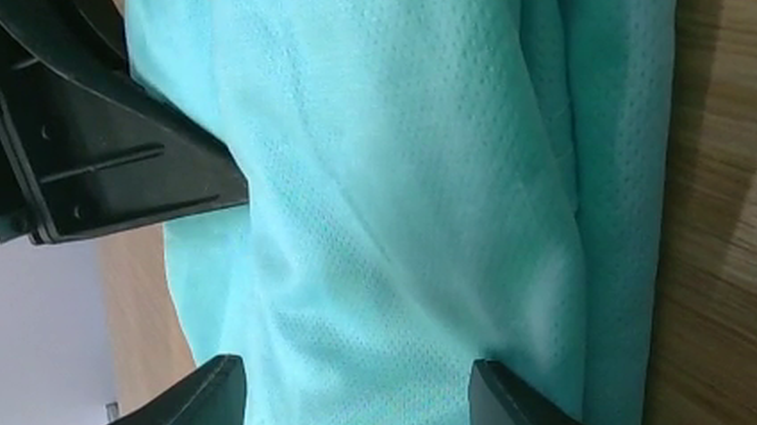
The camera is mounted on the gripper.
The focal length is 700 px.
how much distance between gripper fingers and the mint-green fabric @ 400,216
approx 36 millimeters
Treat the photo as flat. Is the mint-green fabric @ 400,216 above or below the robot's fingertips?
above
